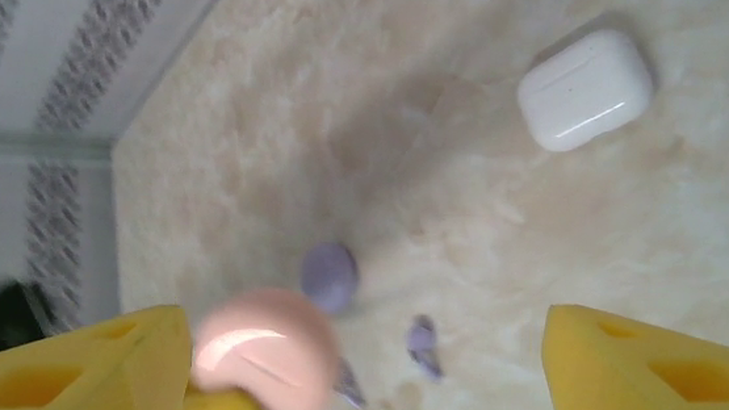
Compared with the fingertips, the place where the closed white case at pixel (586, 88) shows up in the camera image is higher.
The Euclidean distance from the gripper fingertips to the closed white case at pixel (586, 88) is 18.1 centimetres.
